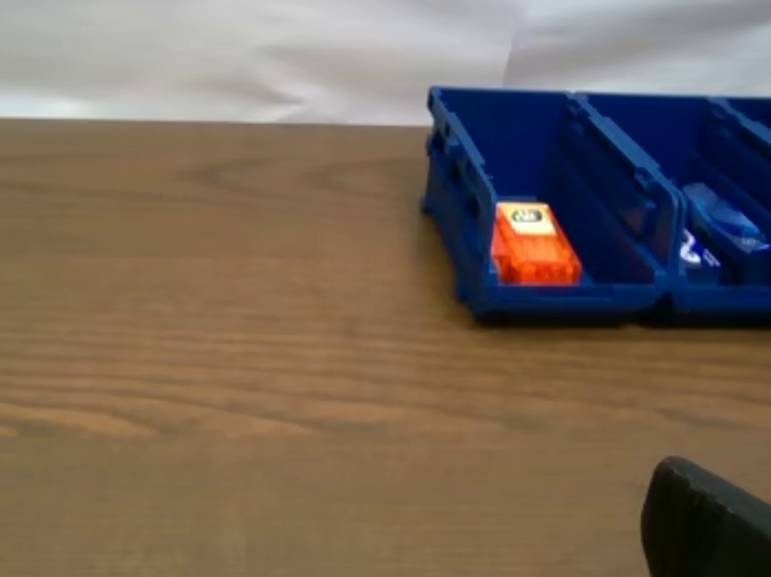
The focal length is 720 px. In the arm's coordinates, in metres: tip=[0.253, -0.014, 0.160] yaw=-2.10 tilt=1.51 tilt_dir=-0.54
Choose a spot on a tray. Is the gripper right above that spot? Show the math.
Tray: pixel (591, 188)
Going straight down, the gripper lands: below the picture
Error right in the picture: about 0.175 m
Error up in the picture: about 0.340 m
Picture right, in the arm's axes = (cos(yaw), sin(yaw)) = (cos(-2.10), sin(-2.10)) = (-0.505, -0.863)
Picture up, in the arm's axes = (-sin(yaw), cos(yaw)) = (0.863, -0.505)
Move = error right * picture right + error up * picture up = 0.175 * (-0.505, -0.863) + 0.340 * (0.863, -0.505) = (0.205, -0.323) m
Target = tip + move = (0.253, -0.014) + (0.205, -0.323) = (0.458, -0.337) m
Length of the move = sqrt(0.205^2 + (-0.323)^2) = 0.383 m
Lined up (within 0.02 m)? 0.383 >= 0.02, so no
